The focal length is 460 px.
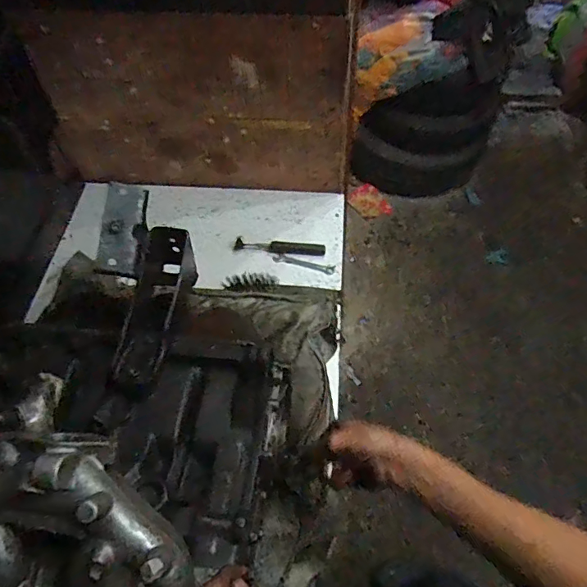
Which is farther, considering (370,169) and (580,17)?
(580,17)

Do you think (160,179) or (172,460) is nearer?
(172,460)

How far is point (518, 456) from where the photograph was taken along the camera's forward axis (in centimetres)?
130.8

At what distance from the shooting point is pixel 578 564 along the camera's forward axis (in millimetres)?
370

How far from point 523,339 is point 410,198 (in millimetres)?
669

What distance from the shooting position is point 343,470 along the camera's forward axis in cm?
49.8

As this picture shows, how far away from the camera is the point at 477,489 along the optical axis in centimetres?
42.8

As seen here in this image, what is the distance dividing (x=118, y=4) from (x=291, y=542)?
2.644 feet

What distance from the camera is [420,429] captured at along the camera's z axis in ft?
4.45

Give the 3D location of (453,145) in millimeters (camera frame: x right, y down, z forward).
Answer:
(592, -546, 1713)

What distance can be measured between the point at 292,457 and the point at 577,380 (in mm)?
1264

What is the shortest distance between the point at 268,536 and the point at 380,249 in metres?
1.27

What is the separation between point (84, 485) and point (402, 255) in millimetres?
1472

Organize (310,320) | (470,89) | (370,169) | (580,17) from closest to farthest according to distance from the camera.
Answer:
1. (310,320)
2. (470,89)
3. (370,169)
4. (580,17)

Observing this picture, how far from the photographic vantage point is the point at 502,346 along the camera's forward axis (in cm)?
164.2

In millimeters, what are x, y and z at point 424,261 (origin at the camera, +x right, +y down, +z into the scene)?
(479, -116, 1701)

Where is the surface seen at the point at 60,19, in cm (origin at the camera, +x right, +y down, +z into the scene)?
(-36.3, -42.7, 72.2)

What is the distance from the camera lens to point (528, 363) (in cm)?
159.2

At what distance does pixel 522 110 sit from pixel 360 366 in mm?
1505

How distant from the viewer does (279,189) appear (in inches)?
38.60

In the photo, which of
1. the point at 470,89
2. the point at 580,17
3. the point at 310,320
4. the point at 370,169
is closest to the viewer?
the point at 310,320

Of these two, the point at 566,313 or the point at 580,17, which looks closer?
the point at 566,313

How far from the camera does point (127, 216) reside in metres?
0.54
